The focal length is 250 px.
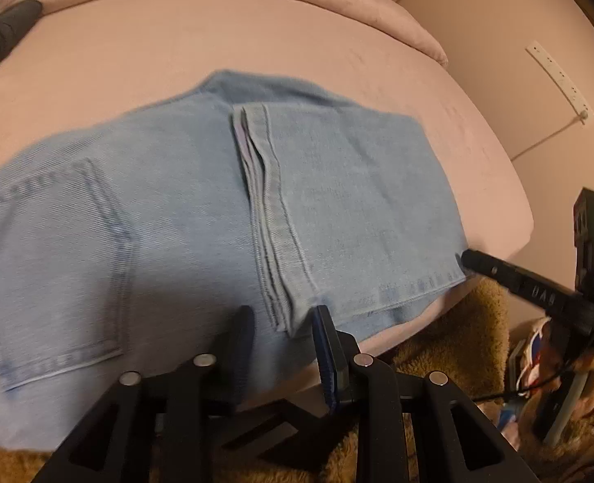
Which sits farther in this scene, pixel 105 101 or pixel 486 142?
pixel 486 142

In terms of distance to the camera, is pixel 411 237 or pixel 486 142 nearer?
pixel 411 237

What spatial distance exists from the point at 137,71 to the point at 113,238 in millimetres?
189

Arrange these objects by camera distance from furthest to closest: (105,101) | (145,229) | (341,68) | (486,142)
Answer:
(486,142)
(341,68)
(105,101)
(145,229)

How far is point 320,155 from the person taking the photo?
0.541 ft

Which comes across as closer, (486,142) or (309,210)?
(309,210)

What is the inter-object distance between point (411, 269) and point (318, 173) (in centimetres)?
9.7

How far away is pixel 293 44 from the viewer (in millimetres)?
269

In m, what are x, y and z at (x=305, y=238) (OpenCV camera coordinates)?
(0.005, -0.001, 0.140)

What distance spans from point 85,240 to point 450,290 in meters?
0.278

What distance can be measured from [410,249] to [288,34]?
1.134 feet

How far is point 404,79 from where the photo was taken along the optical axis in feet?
1.198

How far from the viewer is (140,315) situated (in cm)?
9.7

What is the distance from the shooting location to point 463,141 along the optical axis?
368 mm

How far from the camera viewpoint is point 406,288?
16.1 cm

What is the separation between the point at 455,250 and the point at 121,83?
0.354 meters

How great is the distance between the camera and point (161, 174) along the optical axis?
4.62 inches

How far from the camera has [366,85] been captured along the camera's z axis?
287 mm

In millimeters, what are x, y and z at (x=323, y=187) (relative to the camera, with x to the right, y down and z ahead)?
(17, -35, 158)

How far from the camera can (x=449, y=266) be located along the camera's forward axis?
19.1 cm

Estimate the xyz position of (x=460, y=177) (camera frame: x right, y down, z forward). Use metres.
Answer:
(0.241, -0.093, 0.301)

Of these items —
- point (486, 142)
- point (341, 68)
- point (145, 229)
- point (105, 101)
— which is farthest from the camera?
point (486, 142)

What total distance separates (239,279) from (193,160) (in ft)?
0.238
